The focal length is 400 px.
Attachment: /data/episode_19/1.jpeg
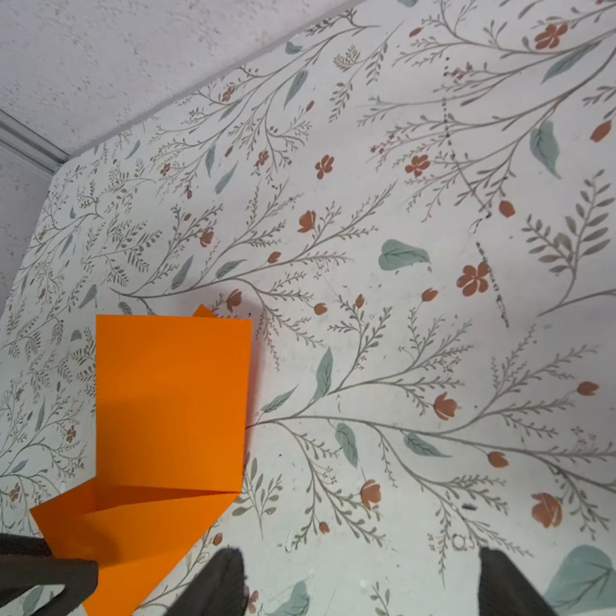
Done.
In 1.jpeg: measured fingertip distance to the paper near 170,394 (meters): 0.183
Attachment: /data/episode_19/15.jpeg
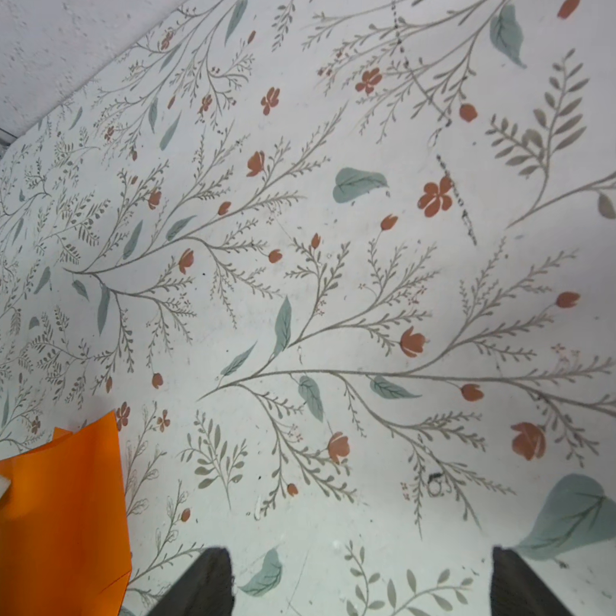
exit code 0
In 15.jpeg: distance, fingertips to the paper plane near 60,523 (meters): 0.233
